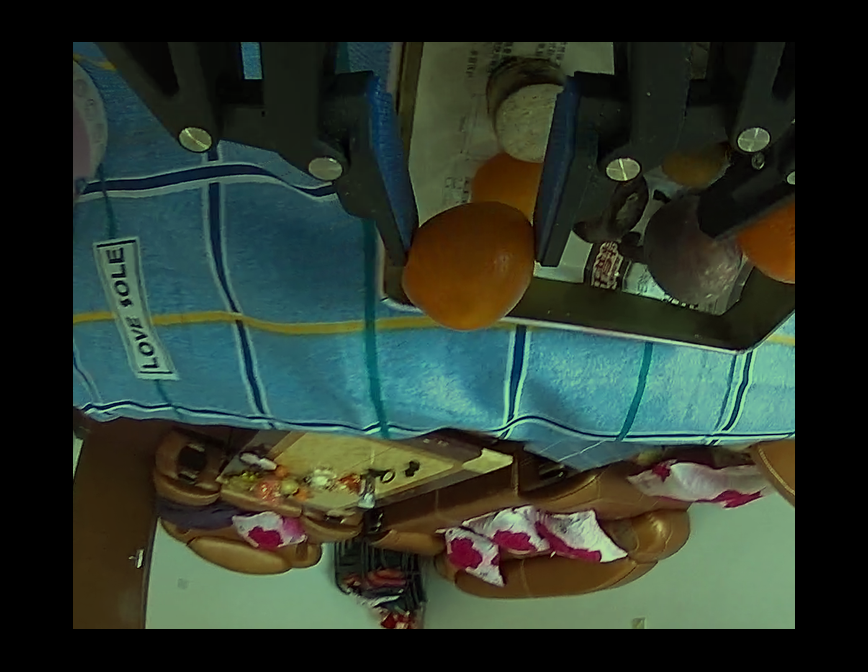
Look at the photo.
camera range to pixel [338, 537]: 302 cm
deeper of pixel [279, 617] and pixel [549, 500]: pixel [279, 617]
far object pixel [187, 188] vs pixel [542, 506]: pixel [542, 506]
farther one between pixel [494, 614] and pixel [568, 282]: pixel [494, 614]
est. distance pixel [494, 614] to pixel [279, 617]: 187 cm
